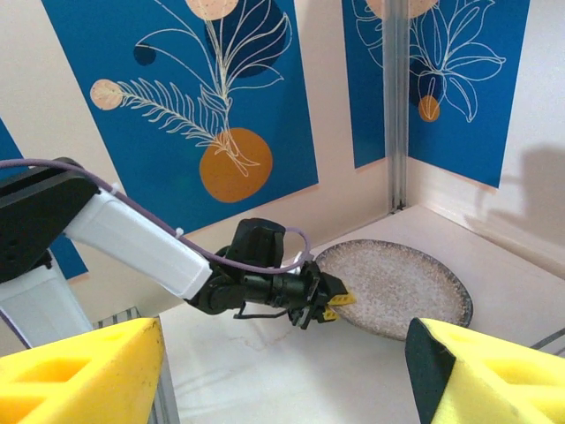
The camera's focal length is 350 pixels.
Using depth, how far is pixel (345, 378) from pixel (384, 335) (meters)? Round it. Best guess: 0.10 m.
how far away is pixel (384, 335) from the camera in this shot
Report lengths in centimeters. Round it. It's about 51 cm away.
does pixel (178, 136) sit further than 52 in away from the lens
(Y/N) N
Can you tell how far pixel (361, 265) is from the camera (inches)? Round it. About 26 in.
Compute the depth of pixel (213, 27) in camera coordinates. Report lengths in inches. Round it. It's 24 in away.
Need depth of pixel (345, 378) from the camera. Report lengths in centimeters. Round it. I'd estimate 54 cm.
